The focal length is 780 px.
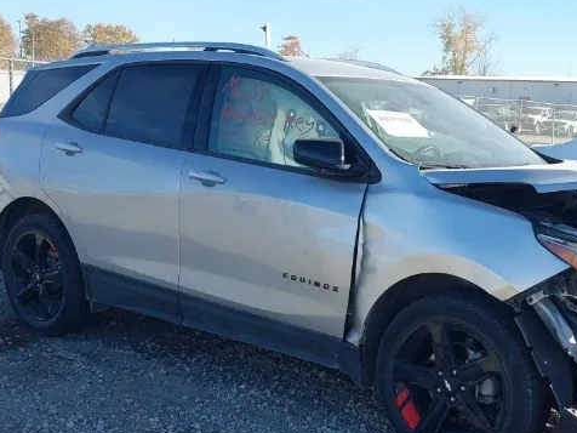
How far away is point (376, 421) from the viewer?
4.14 meters

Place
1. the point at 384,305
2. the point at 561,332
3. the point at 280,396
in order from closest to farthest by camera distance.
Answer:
the point at 561,332
the point at 384,305
the point at 280,396

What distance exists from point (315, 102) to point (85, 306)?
2.31m

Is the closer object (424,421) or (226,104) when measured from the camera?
(424,421)

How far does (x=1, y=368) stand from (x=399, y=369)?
2.59 meters

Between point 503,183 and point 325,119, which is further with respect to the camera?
point 325,119

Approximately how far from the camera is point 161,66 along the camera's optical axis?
16.5ft

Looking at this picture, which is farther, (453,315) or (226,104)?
(226,104)

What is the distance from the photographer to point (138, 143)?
4.94m

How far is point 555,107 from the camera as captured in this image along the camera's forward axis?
37224mm

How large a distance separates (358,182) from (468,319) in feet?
2.94

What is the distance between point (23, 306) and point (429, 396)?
319 cm

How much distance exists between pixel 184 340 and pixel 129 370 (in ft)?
2.09

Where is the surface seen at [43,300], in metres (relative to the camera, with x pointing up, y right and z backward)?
(-0.58, -1.67, -5.56)

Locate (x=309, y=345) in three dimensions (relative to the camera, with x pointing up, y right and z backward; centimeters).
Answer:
(-67, 11, -406)

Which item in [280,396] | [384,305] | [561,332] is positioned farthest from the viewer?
[280,396]

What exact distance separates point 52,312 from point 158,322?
781 millimetres

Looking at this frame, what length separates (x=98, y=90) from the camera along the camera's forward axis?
5343mm

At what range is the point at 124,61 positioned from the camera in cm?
531

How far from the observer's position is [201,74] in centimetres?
477

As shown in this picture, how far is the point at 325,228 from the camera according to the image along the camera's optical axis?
3.90m

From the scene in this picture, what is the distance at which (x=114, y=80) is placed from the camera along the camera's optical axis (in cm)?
528

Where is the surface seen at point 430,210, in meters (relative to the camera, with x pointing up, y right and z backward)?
(0.03, 0.66, -3.58)
